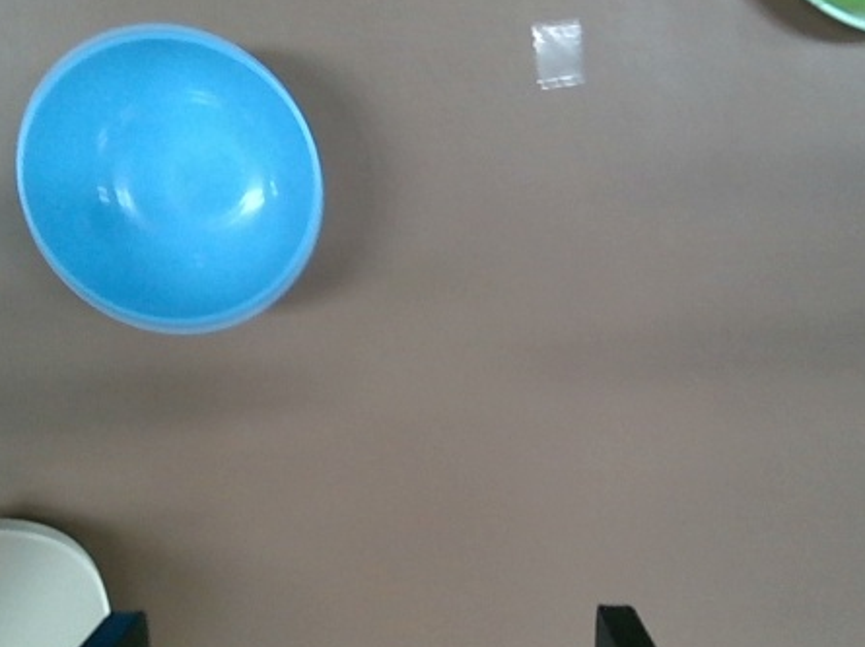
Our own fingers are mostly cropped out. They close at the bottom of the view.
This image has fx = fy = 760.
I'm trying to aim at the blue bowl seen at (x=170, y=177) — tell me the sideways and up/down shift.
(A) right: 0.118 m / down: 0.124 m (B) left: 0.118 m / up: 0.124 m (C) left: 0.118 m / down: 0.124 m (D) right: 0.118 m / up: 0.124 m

(B) left: 0.118 m / up: 0.124 m

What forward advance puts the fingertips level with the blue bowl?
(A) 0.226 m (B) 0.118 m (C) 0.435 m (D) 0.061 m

(A) 0.226 m

